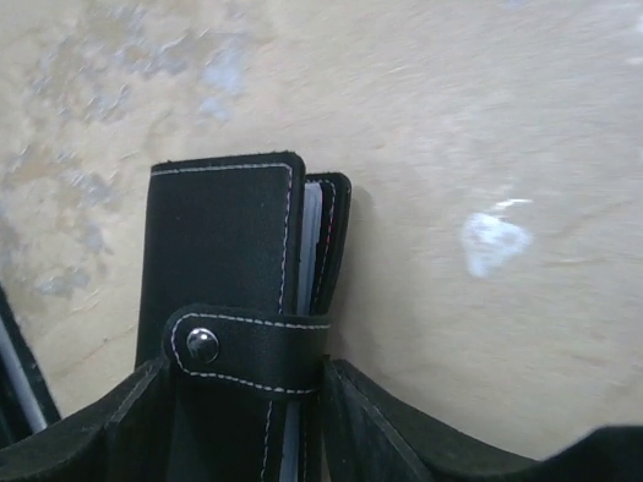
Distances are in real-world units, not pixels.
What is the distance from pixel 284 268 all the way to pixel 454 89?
74 millimetres

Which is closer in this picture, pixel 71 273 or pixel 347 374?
pixel 347 374

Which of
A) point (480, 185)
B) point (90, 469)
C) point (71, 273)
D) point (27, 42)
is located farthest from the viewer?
point (27, 42)

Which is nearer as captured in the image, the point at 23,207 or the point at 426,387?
the point at 426,387

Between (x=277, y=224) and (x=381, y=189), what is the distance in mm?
45

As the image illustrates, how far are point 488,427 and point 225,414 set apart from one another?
7.1 centimetres

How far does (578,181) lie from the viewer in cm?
14.5

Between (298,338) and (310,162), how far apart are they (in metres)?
0.07

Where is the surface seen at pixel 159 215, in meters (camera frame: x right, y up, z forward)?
(-0.049, 0.008, 0.156)

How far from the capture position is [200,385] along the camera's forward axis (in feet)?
0.46

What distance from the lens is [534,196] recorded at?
0.488 ft

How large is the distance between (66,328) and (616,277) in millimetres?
202

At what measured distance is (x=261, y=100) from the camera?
185mm

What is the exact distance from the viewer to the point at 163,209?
156 mm

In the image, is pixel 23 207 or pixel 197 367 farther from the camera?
pixel 23 207

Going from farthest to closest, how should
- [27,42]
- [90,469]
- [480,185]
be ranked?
1. [27,42]
2. [480,185]
3. [90,469]

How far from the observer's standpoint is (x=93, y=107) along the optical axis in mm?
220

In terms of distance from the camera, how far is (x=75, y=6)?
23.0cm

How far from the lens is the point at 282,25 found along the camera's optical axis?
0.604 feet

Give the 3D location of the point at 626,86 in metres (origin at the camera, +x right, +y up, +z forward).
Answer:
(0.075, 0.038, 0.143)

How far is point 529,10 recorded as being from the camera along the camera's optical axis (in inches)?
6.01

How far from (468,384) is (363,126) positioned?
0.08 m

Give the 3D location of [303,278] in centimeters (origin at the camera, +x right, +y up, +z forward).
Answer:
(-0.5, -1.0, 14.1)
